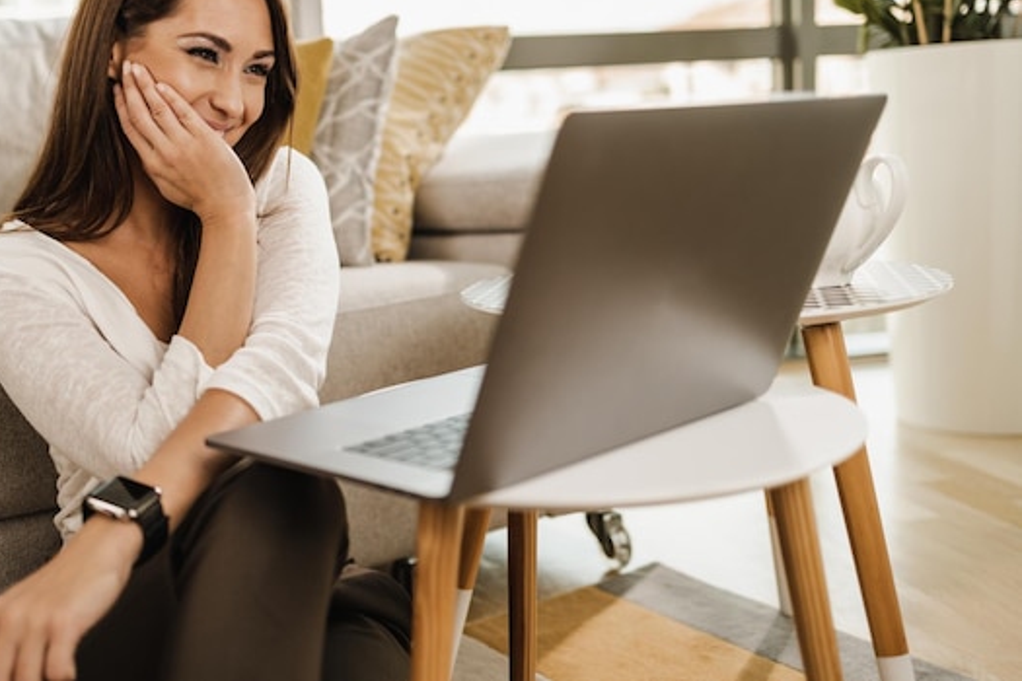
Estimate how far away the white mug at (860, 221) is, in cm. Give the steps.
Edges: (891, 155), (837, 285)
Actual size ≈ 15.7 cm
Apparent size = √((891 - 837)² + (285 - 155)²) = 141 px
Focal length ≈ 1300 px
Depth = focal length × actual size / apparent size = 1300 × 15.7 / 141 = 144.8 cm
